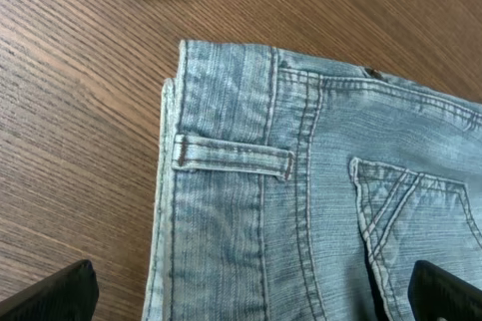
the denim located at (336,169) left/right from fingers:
4.9 cm to the right.
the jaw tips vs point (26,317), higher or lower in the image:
Higher.
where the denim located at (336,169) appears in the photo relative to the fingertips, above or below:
Above.
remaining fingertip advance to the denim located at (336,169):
10.0 cm.
